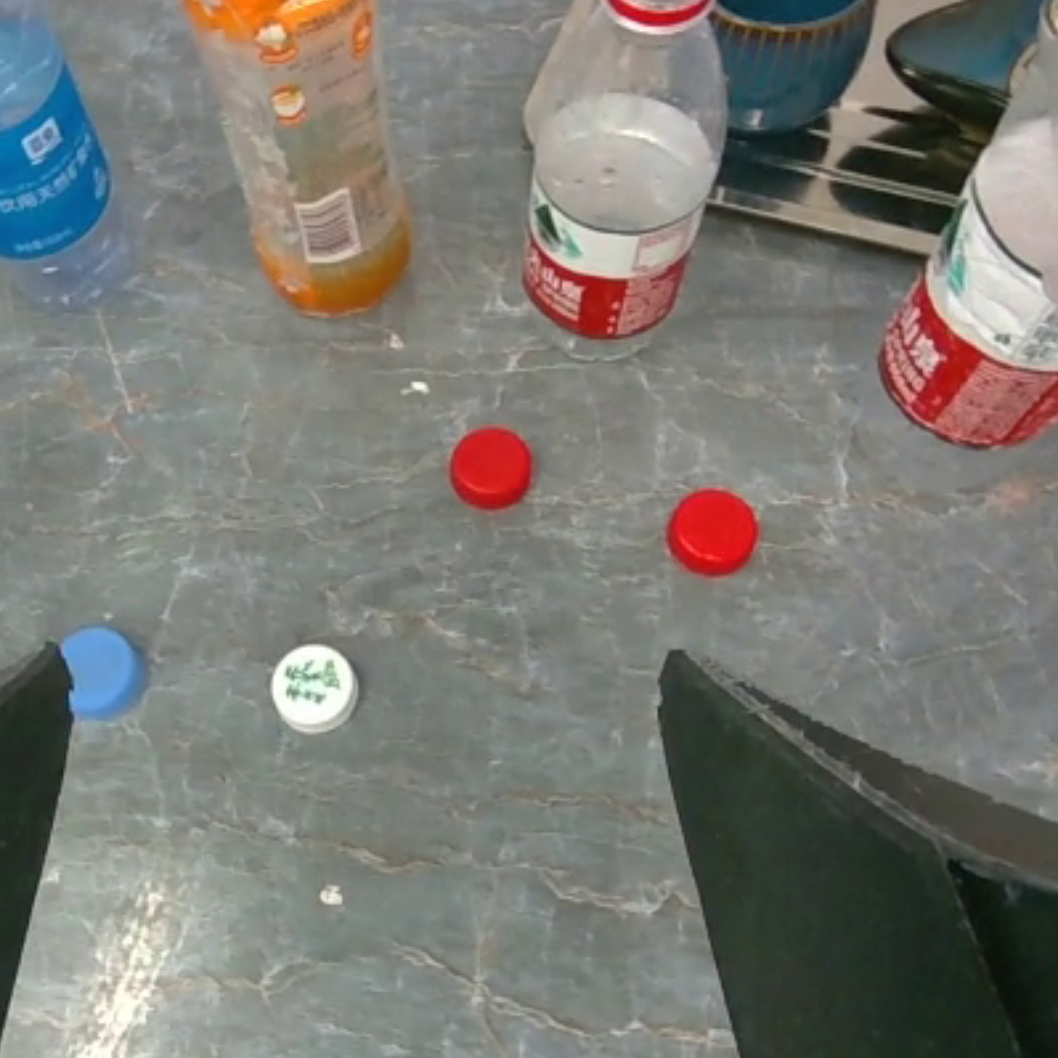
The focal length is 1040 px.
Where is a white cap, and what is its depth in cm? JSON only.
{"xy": [314, 688], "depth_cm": 37.0}
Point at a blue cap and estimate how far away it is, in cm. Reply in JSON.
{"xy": [107, 669], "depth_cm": 38.0}
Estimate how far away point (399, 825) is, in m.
0.36
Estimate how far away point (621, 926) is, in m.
0.34
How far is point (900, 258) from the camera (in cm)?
43.8
